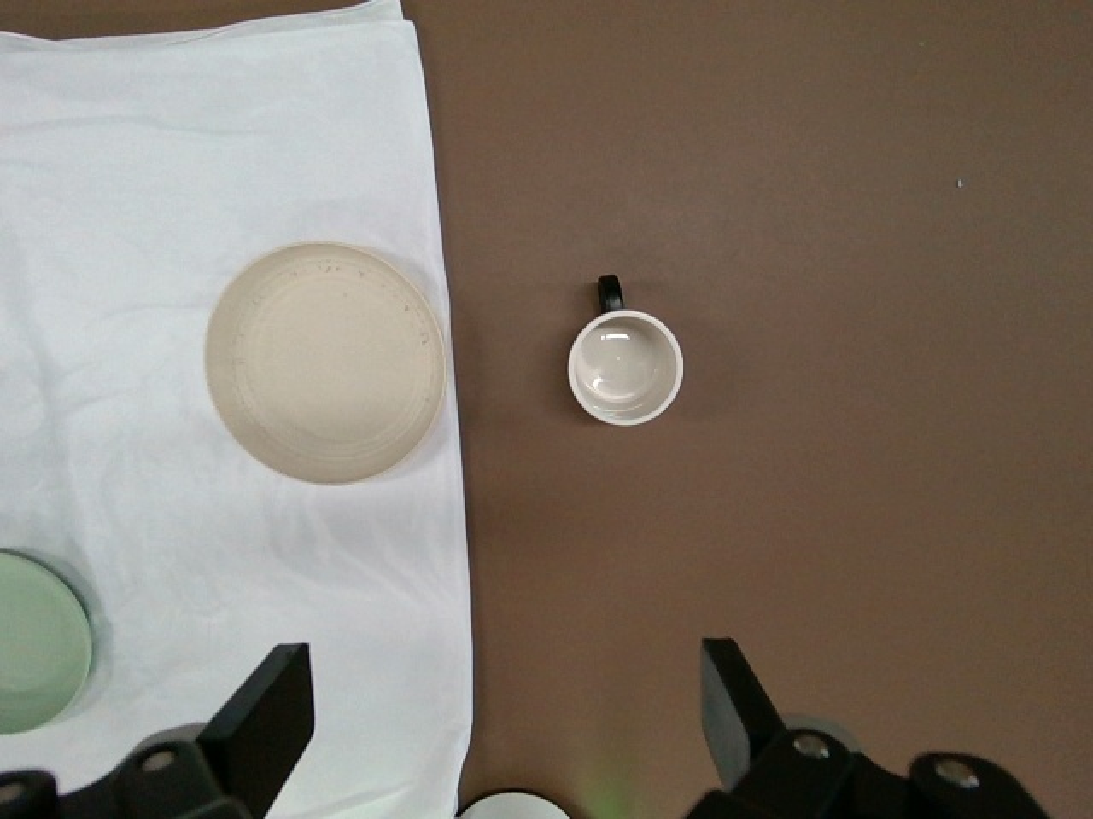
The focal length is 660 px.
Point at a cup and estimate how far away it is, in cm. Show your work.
Location: (624, 357)
Edges: (585, 328), (666, 406)
Apparent span = sqrt((666 - 585)**2 + (406 - 328)**2) = 112 px
Actual span ~ 10.3 cm
Depth = focal length * actual span / apparent span = 660 * 10.3 / 112 = 60.7 cm
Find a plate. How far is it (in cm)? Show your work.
Location: (325, 345)
Edges: (238, 276), (411, 449)
Apparent span = sqrt((411 - 238)**2 + (449 - 276)**2) = 245 px
Actual span ~ 22.4 cm
Depth = focal length * actual span / apparent span = 660 * 22.4 / 245 = 60.3 cm
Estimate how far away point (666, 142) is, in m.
0.595
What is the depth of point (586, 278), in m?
0.616
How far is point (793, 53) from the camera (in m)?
0.580
